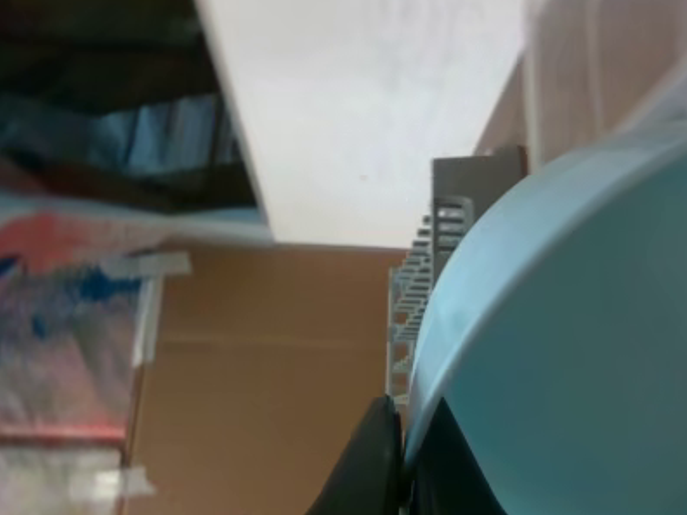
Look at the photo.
How far does the camera sit from pixel (144, 176)?
A. 0.5 feet
B. 4.3 feet
C. 2.1 feet
D. 1.1 feet
=> B. 4.3 feet
need distance pixel (228, 319) to pixel (134, 290)
A. 0.7 feet
B. 0.3 feet
=> A. 0.7 feet
i need the depth for pixel (370, 4)
A. 2.9 feet
B. 1.9 feet
=> B. 1.9 feet
Please tell me the depth of pixel (134, 290) as seen from the camera.
A. 37.0 feet
B. 4.2 feet
C. 17.9 feet
D. 8.6 feet
=> B. 4.2 feet
Which is further into the scene, pixel (359, 4) or pixel (189, 250)?
A. pixel (359, 4)
B. pixel (189, 250)
=> B. pixel (189, 250)
